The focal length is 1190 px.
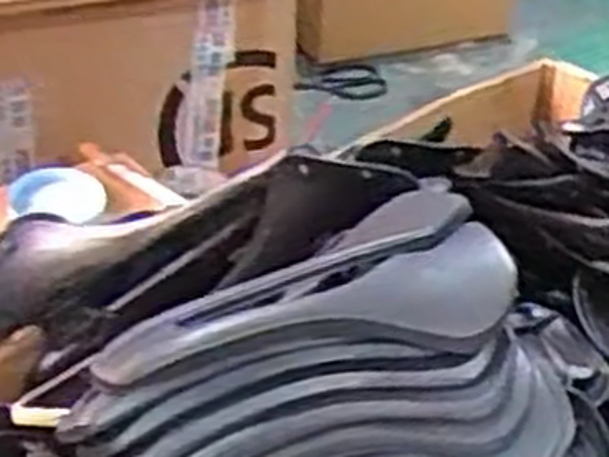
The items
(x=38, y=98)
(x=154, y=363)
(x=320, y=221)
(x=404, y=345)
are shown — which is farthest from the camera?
(x=38, y=98)

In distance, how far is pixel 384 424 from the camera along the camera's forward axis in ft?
1.982

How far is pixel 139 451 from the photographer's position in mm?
546

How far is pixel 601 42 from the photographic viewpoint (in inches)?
74.94

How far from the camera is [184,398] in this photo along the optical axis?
559 mm

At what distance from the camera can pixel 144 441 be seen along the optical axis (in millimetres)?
547

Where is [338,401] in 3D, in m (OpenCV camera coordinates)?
(0.017, 0.086, 0.597)

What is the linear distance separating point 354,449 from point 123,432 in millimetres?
120

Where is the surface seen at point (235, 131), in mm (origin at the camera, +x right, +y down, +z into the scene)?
(-83, -119, 1495)

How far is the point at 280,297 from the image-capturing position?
591mm

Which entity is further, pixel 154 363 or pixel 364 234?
pixel 364 234

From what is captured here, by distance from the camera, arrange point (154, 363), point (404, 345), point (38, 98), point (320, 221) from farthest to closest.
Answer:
point (38, 98) → point (320, 221) → point (404, 345) → point (154, 363)

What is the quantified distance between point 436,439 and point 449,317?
6.3cm

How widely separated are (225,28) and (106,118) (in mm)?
176

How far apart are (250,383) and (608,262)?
1.258 ft

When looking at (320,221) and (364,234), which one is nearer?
(364,234)

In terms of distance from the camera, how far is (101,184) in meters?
1.321

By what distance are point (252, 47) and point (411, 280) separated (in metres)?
0.955

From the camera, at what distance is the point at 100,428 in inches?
21.27

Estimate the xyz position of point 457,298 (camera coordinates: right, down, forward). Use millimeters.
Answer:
(81, 37, 625)

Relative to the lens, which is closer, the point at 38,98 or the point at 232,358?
the point at 232,358

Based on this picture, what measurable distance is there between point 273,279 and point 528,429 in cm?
15.8

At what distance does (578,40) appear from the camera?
6.296 ft
